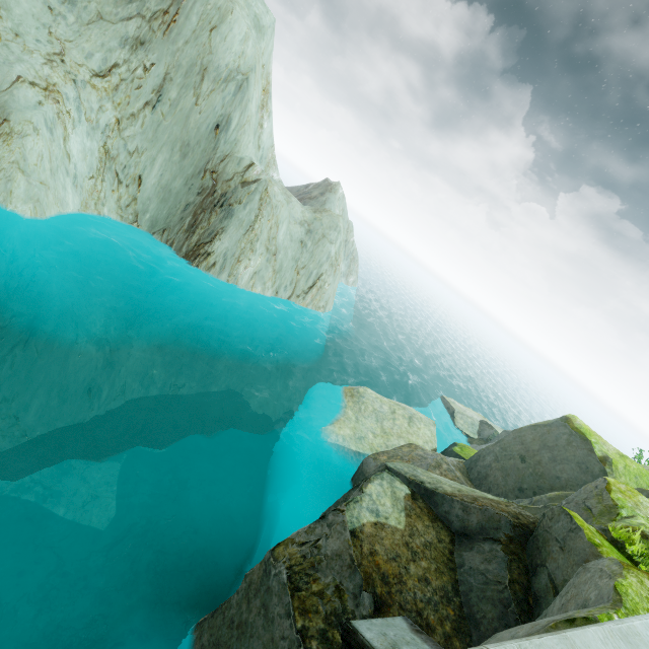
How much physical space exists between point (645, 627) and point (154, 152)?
869 inches

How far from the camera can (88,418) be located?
16.6 meters

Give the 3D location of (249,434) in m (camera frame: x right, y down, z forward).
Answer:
(-3.79, 5.60, 16.52)

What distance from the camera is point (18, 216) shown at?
42.9 feet

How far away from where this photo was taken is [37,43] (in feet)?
44.8

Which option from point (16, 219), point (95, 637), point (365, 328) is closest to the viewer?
point (95, 637)

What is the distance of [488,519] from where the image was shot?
6488 mm

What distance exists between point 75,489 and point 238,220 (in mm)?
14440

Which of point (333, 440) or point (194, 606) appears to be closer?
point (194, 606)

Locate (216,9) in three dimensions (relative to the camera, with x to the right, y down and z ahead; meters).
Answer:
(-5.48, -15.96, 16.45)

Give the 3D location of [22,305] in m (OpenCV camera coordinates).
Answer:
(-12.90, -0.80, 13.88)

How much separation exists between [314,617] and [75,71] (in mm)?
21444

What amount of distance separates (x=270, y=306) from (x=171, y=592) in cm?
1573

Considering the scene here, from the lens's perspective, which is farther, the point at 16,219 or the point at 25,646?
the point at 16,219

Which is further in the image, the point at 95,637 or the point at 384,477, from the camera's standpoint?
the point at 95,637

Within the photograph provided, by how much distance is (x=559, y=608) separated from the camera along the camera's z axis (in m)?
4.25

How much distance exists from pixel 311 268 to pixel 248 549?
1717 centimetres

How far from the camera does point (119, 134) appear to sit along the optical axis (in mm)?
16453

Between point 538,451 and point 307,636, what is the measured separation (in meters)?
11.2

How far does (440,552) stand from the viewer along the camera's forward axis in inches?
240

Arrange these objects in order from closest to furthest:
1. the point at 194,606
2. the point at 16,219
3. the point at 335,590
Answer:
the point at 335,590, the point at 194,606, the point at 16,219

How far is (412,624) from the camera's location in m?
3.47

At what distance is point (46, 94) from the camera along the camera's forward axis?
13.4 m
